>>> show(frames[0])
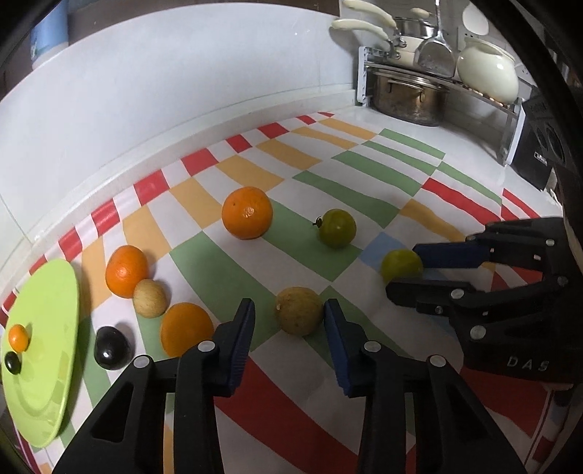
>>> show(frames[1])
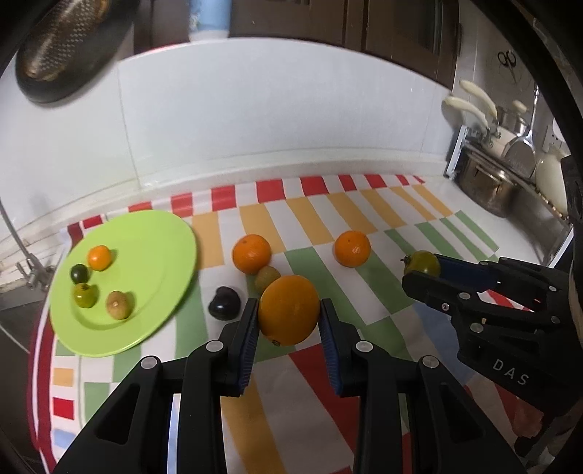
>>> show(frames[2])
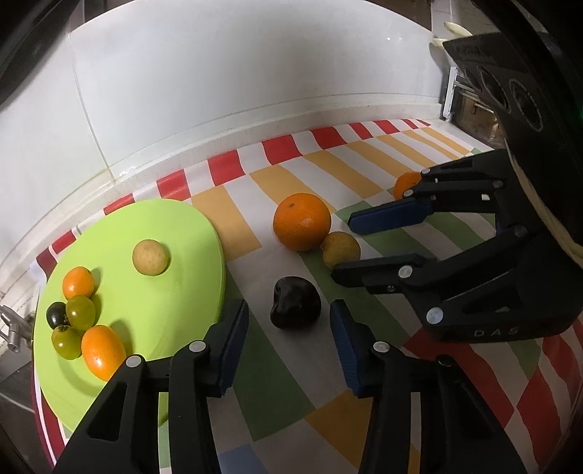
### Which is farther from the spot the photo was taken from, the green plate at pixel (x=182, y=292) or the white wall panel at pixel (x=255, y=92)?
The white wall panel

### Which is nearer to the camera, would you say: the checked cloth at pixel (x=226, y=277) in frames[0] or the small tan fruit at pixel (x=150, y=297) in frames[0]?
The small tan fruit

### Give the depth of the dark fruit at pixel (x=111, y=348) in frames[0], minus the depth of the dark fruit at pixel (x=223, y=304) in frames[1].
-3.2 inches

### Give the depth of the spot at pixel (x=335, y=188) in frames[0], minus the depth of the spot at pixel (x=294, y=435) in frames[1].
3.9 inches

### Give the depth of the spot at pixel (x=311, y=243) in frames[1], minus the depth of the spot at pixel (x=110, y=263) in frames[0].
5.5 inches

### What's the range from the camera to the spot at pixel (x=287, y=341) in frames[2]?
4.7 inches

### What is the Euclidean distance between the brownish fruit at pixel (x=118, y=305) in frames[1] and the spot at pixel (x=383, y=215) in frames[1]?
14.3 inches

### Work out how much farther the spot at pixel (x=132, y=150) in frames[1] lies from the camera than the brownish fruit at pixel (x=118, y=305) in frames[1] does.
3.1 inches

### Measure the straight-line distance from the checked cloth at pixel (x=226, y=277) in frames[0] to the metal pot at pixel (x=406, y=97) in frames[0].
19.7 inches

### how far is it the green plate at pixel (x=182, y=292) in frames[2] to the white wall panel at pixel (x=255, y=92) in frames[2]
9.4 inches

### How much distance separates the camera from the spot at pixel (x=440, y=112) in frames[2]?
16.2 inches

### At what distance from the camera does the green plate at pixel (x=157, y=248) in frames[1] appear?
9.4 inches

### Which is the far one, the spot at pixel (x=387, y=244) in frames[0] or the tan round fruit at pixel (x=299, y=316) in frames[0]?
The spot at pixel (x=387, y=244) in frames[0]

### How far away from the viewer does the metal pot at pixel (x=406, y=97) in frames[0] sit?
13.9 inches

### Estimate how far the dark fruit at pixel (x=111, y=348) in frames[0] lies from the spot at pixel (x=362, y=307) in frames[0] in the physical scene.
6.5 inches

